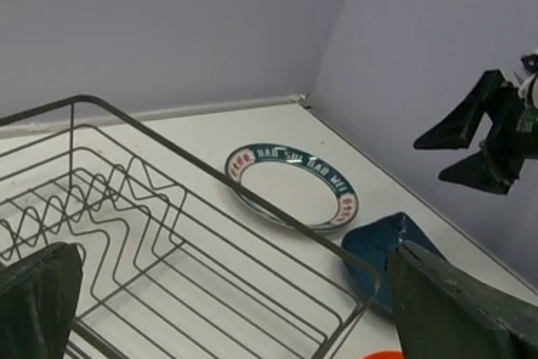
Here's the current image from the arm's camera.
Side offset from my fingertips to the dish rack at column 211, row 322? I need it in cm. left by 3.8
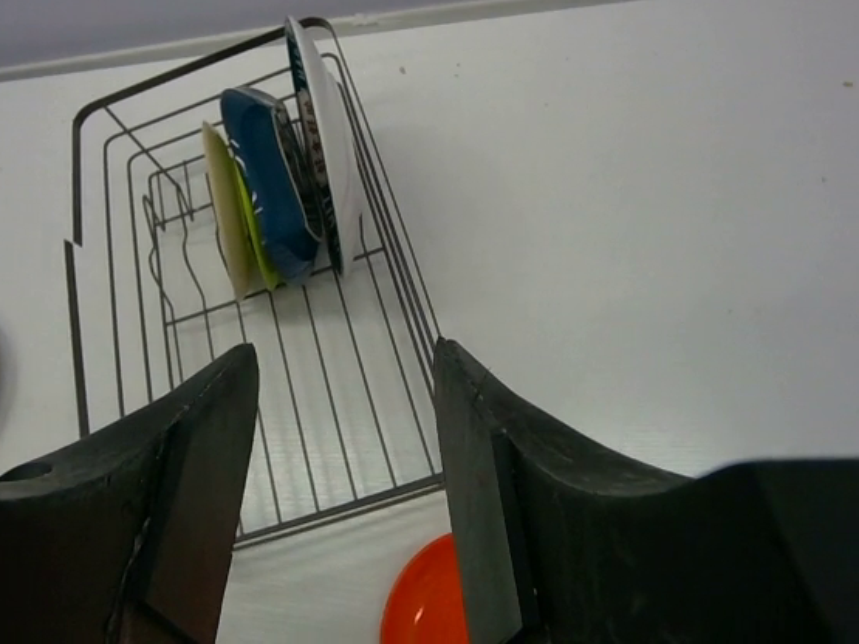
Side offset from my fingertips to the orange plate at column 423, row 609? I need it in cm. right by 4.4
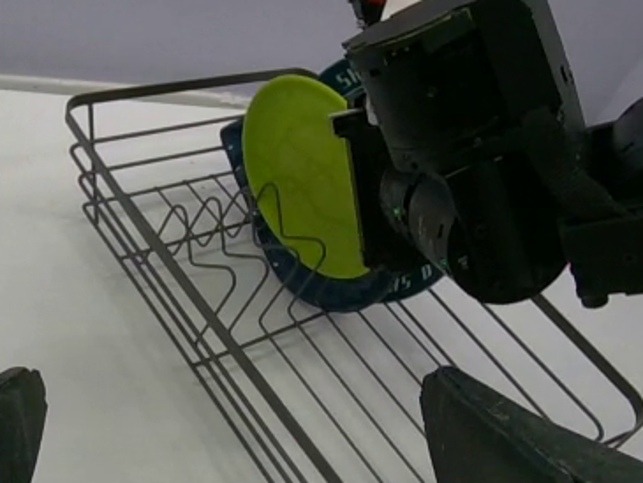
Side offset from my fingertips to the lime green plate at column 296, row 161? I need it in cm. right by 3.4
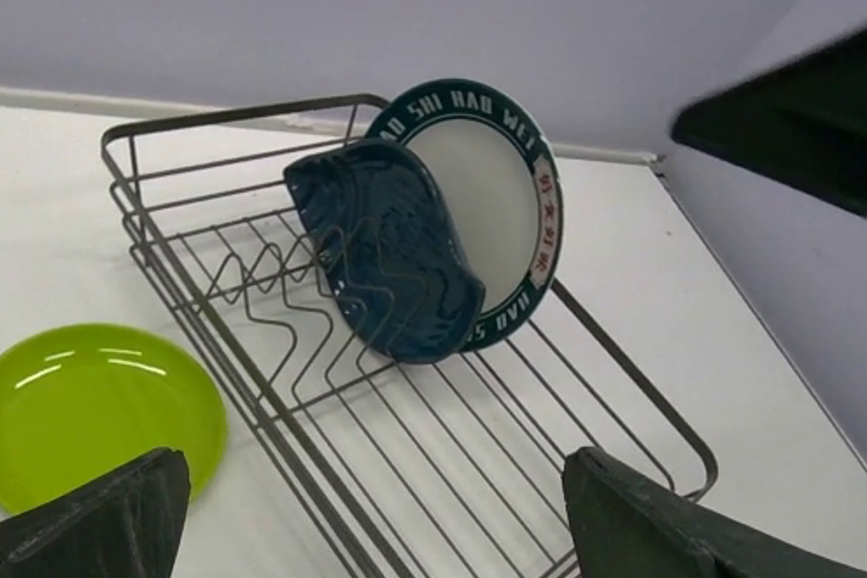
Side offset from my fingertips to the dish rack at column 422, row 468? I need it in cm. right by 2.1
